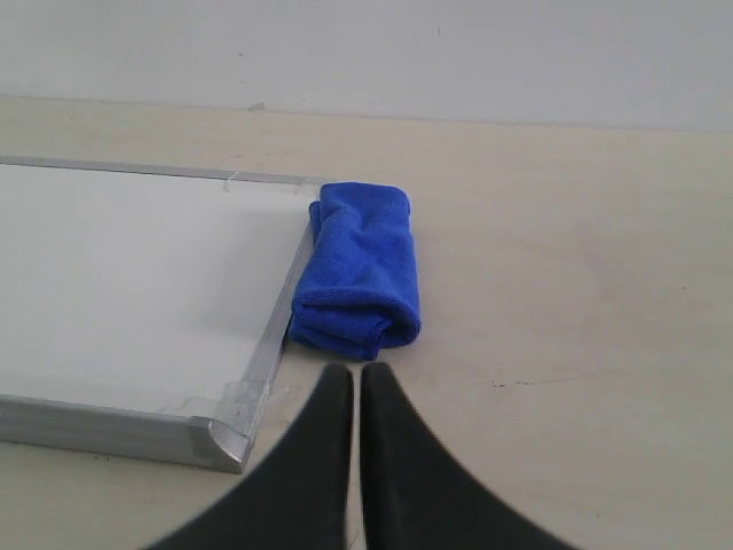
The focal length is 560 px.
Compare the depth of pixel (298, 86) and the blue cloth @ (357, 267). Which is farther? Between pixel (298, 86) and the blue cloth @ (357, 267), the more distant from the lens is pixel (298, 86).
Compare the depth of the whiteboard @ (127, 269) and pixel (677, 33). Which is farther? Between the whiteboard @ (127, 269) and pixel (677, 33), the more distant from the lens is pixel (677, 33).
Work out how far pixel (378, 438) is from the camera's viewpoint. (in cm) Pixel (378, 438) has a depth from the camera of 9.0 cm.
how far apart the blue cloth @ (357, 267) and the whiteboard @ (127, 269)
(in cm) Straight-line distance, the blue cloth @ (357, 267) to the whiteboard @ (127, 269): 18.1 cm.
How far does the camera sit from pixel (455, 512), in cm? From the viewpoint of this photo, pixel (455, 512) is 6.7 cm away.
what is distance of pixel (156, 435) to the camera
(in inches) Pixel (156, 435) is at a depth of 11.3 in.
